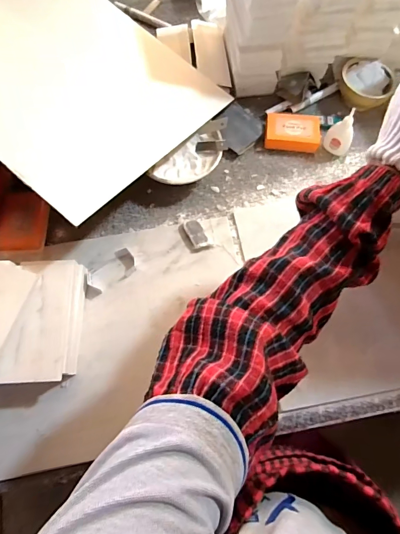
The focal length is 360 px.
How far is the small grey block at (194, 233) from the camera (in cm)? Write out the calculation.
Edge pixels: (188, 220), (203, 248)
Physical size ≈ 5.1 cm
Apparent size = √((203 − 188)² + (248 − 220)²) = 32 px
Depth = focal length × physical size ÷ apparent size = 360 × 5.1 ÷ 32 = 57.4 cm
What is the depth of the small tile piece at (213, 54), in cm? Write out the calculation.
Edge pixels: (208, 22), (218, 86)
Physical size ≈ 12.9 cm
Apparent size = √((218 − 208)² + (86 − 22)²) = 65 px
Depth = focal length × physical size ÷ apparent size = 360 × 12.9 ÷ 65 = 71.4 cm
